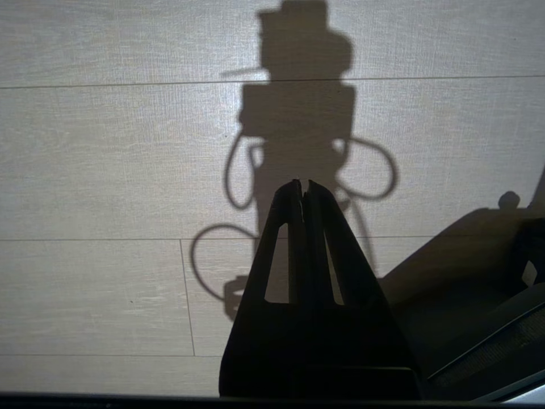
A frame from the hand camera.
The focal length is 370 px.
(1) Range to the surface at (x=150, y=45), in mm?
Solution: approx. 408 mm
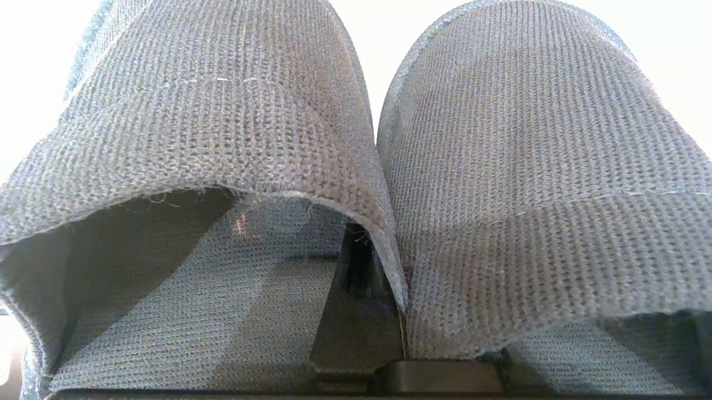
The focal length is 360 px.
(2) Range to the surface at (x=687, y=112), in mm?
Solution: approx. 481 mm
